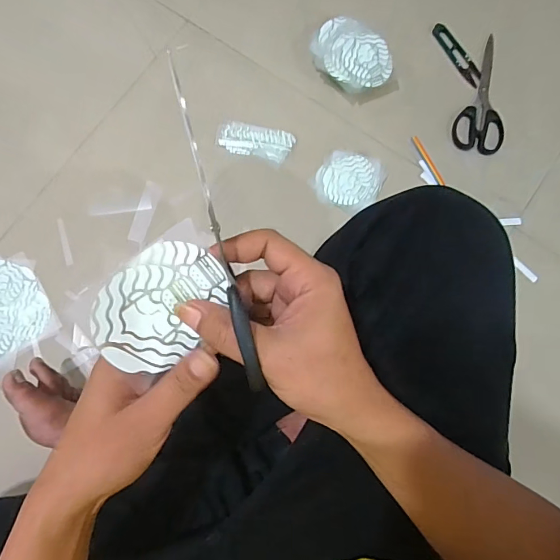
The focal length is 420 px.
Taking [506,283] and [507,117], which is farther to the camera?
[507,117]

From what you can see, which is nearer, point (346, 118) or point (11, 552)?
point (11, 552)

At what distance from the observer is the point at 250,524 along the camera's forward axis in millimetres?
374

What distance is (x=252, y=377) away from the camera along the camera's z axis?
261mm

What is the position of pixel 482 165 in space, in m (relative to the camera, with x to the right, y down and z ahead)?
(0.300, -0.171, 0.627)

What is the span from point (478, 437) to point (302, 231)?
0.330 m

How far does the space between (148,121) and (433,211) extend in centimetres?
46.0

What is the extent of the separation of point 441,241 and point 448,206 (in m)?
0.028

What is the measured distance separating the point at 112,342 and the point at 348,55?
1.797ft

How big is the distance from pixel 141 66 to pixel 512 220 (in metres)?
0.604

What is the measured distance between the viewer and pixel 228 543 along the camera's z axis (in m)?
0.371

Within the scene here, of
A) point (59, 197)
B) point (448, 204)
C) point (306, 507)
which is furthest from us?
point (59, 197)

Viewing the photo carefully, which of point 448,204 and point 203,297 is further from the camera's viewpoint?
point 448,204

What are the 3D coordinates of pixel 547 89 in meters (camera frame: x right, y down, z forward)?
(0.426, -0.303, 0.671)

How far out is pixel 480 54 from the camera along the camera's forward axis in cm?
65.9

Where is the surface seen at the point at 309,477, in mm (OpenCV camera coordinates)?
(27, 179, 383)

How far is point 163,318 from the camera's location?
270 millimetres

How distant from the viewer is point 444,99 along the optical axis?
648 mm

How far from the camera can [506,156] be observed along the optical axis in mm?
625

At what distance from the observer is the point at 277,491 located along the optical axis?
382 millimetres

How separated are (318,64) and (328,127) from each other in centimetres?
9.0

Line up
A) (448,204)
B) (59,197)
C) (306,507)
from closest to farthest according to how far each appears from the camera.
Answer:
1. (448,204)
2. (306,507)
3. (59,197)

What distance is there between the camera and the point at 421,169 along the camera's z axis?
63.2 cm
